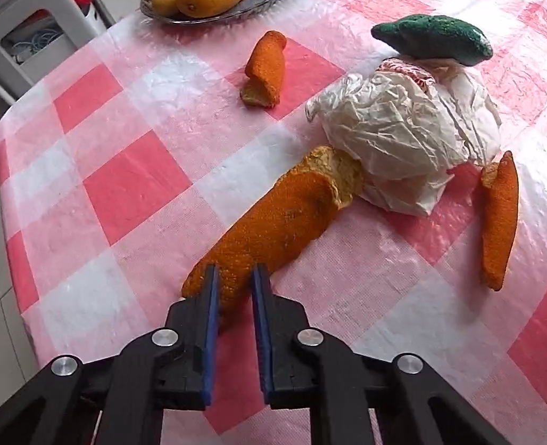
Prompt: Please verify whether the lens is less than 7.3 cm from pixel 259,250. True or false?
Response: False.

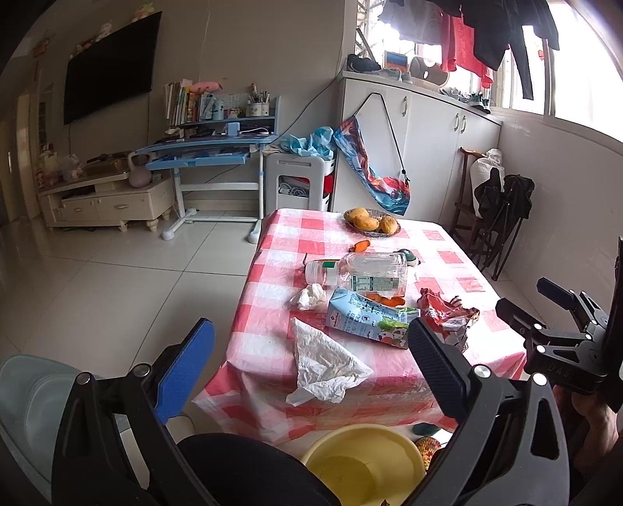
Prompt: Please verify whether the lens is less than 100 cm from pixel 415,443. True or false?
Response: True.

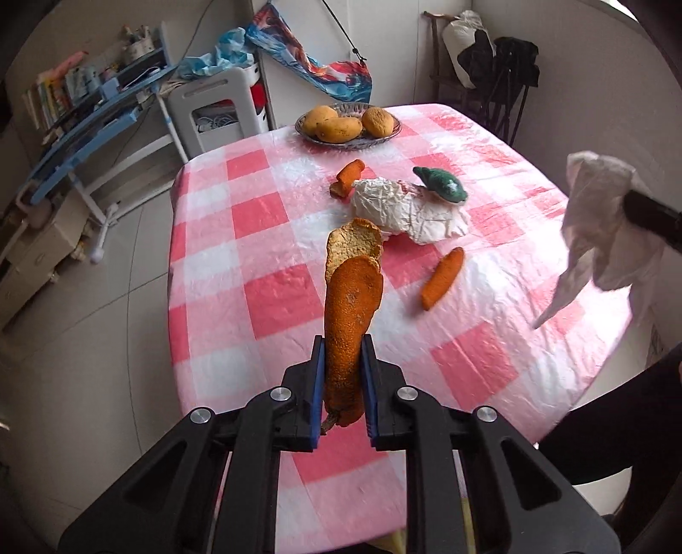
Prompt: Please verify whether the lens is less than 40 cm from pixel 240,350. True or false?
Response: True.

